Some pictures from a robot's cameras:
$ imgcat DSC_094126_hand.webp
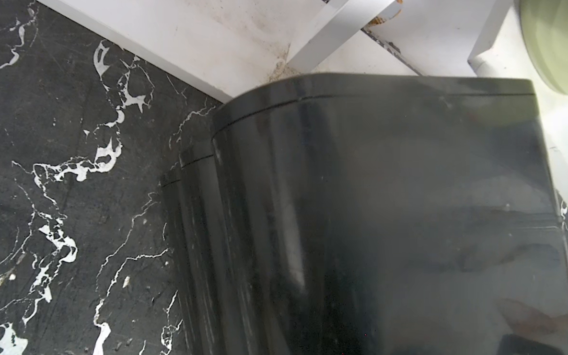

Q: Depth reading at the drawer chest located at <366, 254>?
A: 0.114 meters.
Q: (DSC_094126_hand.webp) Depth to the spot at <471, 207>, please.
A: 0.147 meters.
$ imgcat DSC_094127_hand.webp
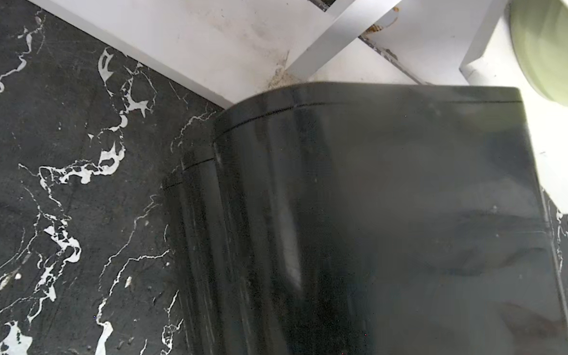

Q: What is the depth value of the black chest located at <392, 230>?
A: 0.131 meters.
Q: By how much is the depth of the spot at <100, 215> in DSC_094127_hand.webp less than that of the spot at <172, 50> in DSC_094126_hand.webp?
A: 0.037 meters.
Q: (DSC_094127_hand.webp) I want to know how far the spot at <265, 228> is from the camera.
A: 0.123 meters.
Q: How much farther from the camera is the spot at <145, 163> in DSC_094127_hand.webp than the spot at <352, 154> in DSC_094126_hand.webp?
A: 0.142 meters.
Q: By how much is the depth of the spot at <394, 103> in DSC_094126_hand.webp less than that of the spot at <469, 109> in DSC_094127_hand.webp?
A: 0.038 meters.
